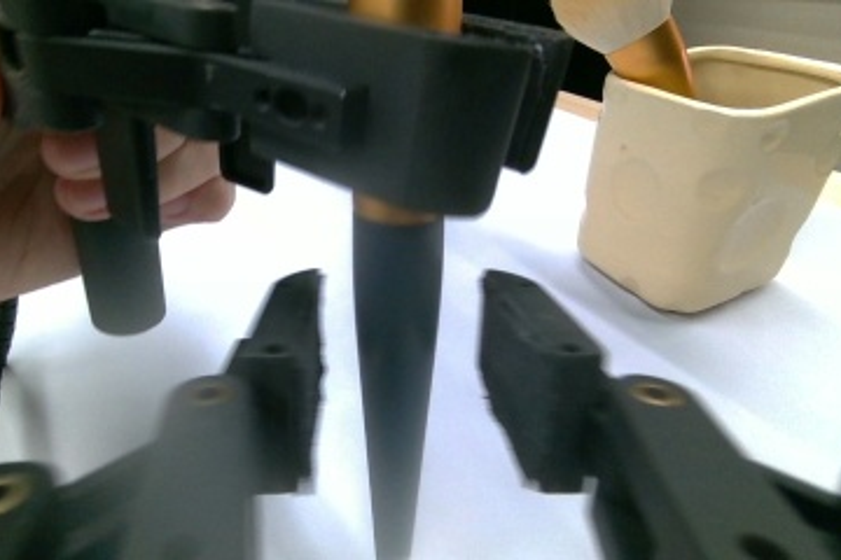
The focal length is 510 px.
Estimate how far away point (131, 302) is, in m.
0.16
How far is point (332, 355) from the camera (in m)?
0.27
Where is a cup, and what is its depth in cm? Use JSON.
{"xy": [709, 190], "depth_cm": 21.4}
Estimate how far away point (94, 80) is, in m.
0.07
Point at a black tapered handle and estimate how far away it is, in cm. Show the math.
Position in the image: (395, 386)
Edge pixels: (360, 376), (431, 376)
Size in the image = 431 - 360 = 71 px
Physical size ~ 1.2 cm
Distance = focal length * physical size / size in the image = 510 * 1.2 / 71 = 8.6 cm
